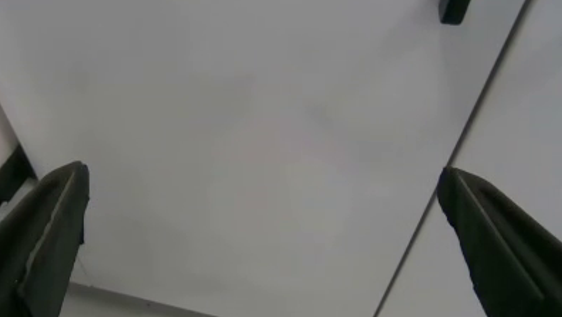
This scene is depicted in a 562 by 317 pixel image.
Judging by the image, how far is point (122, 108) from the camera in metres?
0.384

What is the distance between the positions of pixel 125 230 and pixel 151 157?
145 millimetres

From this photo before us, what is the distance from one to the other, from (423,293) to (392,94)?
9.92 inches

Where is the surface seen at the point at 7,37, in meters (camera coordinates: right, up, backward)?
(-0.213, 0.094, -0.348)

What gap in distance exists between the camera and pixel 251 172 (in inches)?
16.24

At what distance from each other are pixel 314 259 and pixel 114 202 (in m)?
0.222

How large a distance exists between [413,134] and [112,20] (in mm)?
232

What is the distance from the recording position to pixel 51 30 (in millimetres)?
339

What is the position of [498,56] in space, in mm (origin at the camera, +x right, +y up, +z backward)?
(134, 63, -309)

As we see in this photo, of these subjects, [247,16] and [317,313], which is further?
[317,313]

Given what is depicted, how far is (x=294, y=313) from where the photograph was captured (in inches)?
22.60

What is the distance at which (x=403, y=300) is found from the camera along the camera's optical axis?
0.505 meters

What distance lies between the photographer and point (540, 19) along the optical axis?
28.3cm

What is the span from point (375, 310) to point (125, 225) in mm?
301

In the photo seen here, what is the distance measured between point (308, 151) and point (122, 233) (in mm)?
269

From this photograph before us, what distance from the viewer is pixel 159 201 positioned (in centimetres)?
46.6

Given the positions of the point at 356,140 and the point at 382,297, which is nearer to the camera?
the point at 356,140

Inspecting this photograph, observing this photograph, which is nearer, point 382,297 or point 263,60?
point 263,60

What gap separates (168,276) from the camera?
57.7 cm

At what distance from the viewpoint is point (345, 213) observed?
42.8cm

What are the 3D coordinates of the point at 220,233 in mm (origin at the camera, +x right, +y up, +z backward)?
(-64, -80, -487)
